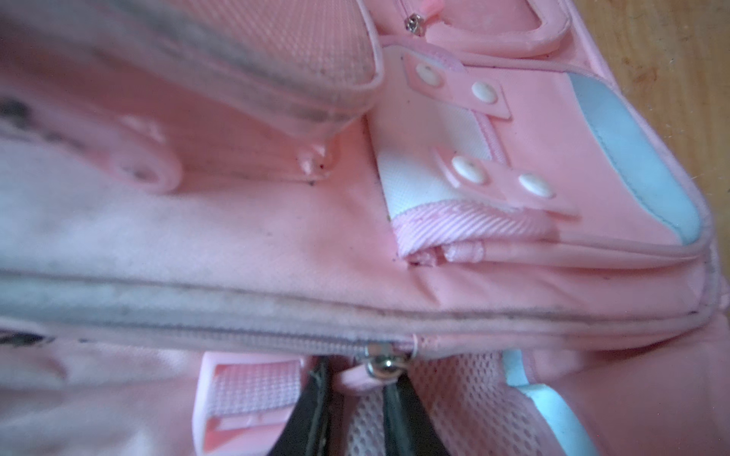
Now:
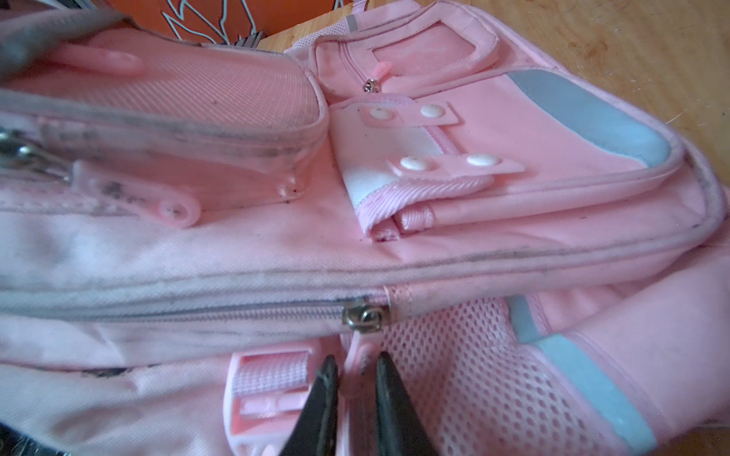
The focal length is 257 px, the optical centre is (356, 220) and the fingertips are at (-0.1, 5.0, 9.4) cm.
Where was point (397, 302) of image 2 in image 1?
[423, 351]
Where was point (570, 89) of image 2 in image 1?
[625, 120]
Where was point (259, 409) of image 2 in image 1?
[238, 424]
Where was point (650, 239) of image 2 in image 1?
[659, 320]
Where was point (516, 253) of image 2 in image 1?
[550, 313]
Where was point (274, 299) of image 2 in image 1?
[279, 328]
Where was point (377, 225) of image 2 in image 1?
[421, 250]
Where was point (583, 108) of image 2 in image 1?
[632, 148]
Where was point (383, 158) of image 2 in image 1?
[430, 147]
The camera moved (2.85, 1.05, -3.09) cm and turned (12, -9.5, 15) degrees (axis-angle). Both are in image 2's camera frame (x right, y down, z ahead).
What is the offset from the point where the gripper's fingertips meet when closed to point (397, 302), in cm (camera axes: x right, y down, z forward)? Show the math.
Same point in image 1: (423, 351)
Lens distortion: small
Corrected for the turn = (423, 351) rotated by (-12, 9.5, -15) degrees = (532, 407)
Disparity in x = 532 - 397 = 135 px
Pixels from centre = 532 - 356 = 176 px
Depth = (focal length · move right - pixels from centre · move ahead) / disparity = (257 · 2.85 - 176 · (-3.09)) / 135 = (732.45 - (-543.84)) / 135 = 1276.29 / 135 = 9.5 cm
Right of the camera ≈ 1.5 cm
Down from the camera ≈ 2.8 cm
Offset = (right, down, depth) - fingertips = (1.5, 2.8, 9.5) - (-0.1, 5.0, 9.4) = (1.6, -2.2, 0.1) cm
If I closed now, would that point be between the fingertips? no
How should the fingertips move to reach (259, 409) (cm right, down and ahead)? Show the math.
Same point in image 1: (238, 424)
Lens distortion: small
Corrected for the turn = (238, 424) rotated by (-12, 9.5, -15) degrees = (338, 541)
Disparity in y = 541 - 409 = 132 px
Pixels from centre = 541 - 220 = 321 px
Depth = (focal length · move down - pixels from centre · move ahead) / disparity = (257 · 1.05 - 321 · (-3.09)) / 132 = (269.85 - (-991.89)) / 132 = 1261.74 / 132 = 9.6 cm
Right of the camera ≈ -3.6 cm
Down from the camera ≈ 6.6 cm
Offset = (right, down, depth) - fingertips = (-3.6, 6.6, 9.6) - (-0.1, 5.0, 9.4) = (-3.5, 1.6, 0.2) cm
If I closed now, would that point be between the fingertips? maybe
